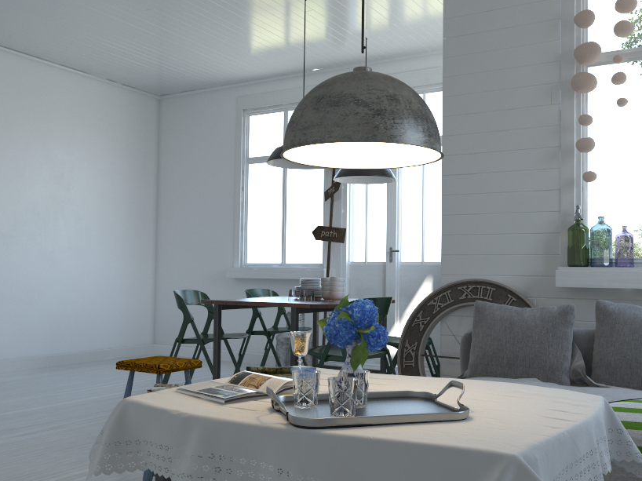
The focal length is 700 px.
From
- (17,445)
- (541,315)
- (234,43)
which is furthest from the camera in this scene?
(234,43)

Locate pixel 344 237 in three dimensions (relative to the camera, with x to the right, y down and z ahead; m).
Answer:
(0.28, -0.04, 8.11)

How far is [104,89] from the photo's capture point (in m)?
9.17

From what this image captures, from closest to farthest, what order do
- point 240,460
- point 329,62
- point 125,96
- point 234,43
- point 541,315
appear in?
point 240,460 < point 541,315 < point 234,43 < point 329,62 < point 125,96

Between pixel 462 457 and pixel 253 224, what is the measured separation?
24.5ft

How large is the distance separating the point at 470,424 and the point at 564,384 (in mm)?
2189

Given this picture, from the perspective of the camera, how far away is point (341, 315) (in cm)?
242

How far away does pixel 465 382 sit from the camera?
2.86 meters

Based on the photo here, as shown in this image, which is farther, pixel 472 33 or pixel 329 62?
pixel 329 62

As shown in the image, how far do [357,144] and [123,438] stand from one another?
4.70 feet

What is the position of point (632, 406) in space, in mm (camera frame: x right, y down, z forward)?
(1514, 804, 3363)

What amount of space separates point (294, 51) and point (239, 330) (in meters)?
3.60

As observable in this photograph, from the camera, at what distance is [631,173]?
4584 mm

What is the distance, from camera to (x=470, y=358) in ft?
14.3

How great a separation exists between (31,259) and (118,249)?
1348 millimetres

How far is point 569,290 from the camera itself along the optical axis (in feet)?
15.4

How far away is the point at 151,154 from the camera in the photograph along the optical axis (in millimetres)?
9884

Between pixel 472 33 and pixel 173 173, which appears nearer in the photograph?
pixel 472 33

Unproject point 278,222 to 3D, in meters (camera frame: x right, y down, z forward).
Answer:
(-0.55, -0.23, 8.91)

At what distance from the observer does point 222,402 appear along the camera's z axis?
2.34 meters

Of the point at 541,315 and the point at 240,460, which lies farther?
the point at 541,315

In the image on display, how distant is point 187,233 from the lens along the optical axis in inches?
379

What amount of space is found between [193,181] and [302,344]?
7.13m
